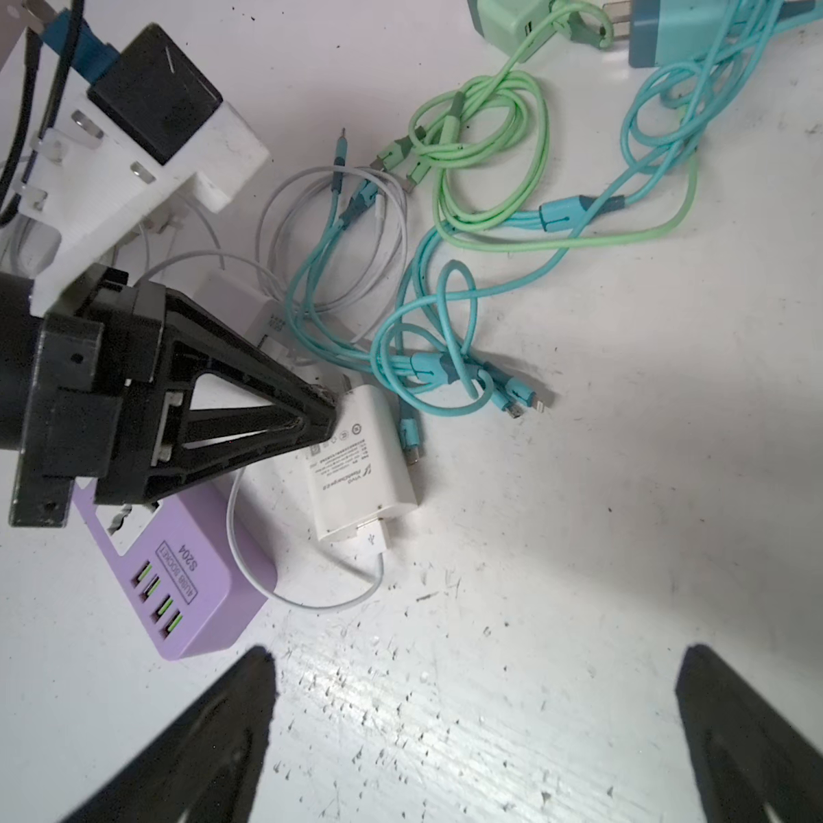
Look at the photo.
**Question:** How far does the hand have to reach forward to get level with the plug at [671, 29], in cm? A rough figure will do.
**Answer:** The plug at [671, 29]: 22 centimeters.

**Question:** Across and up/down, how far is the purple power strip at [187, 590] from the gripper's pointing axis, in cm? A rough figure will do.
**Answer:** To center the purple power strip at [187, 590] on the tool axis, the gripper moves 14 centimeters to the left and 8 centimeters down.

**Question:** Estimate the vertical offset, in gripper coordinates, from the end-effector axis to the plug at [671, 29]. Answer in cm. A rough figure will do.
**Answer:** The up/down offset of the plug at [671, 29] from the tool axis, in the end effector's frame, is 14 centimeters up.

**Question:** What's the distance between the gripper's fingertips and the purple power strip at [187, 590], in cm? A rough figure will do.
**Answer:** Close to 19 centimeters.

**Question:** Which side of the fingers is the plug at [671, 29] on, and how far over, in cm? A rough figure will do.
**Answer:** Roughly 10 centimeters to the right for the plug at [671, 29].

